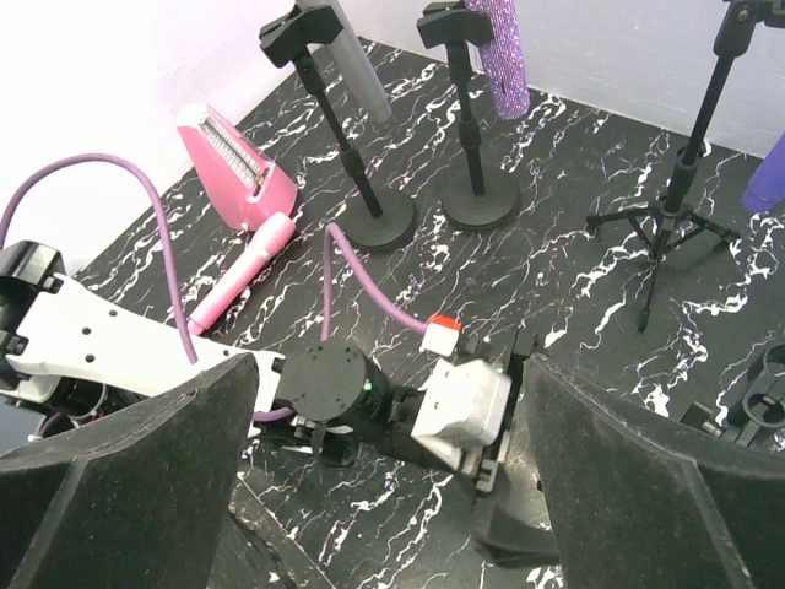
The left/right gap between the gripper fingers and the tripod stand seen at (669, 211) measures 10.9 in to the right.
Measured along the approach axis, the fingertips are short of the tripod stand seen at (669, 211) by 11.7 in.
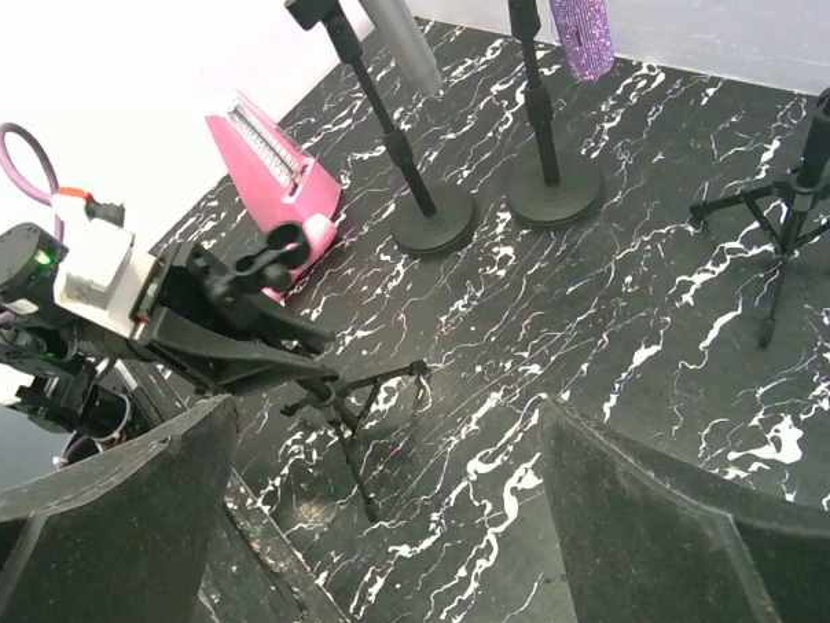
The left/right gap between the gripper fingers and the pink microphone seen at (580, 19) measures 5.9 in to the right.
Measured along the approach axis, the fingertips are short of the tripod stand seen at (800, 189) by 10.6 in.
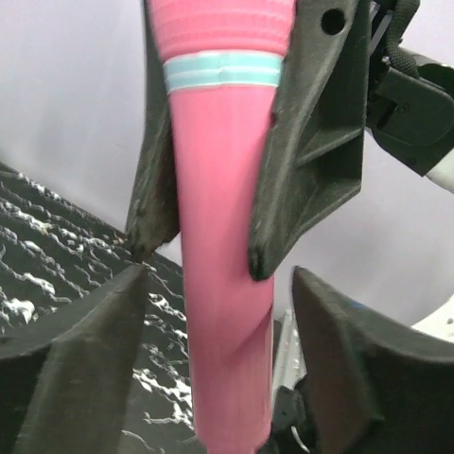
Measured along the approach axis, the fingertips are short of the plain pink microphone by 0.8 in.
